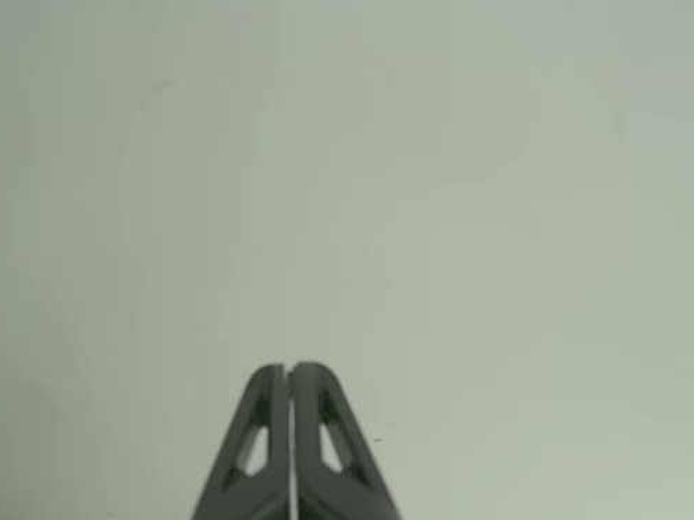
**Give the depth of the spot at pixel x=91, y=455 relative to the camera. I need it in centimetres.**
Roughly 81.3 cm

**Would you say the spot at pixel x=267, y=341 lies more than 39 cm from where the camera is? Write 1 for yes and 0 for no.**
1

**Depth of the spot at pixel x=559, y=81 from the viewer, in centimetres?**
Roughly 63.2 cm

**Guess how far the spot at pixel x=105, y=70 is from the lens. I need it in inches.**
Roughly 23.5 in

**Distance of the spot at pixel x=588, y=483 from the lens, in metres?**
Roughly 0.875 m

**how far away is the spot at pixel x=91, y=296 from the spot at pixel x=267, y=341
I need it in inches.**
Roughly 7.8 in

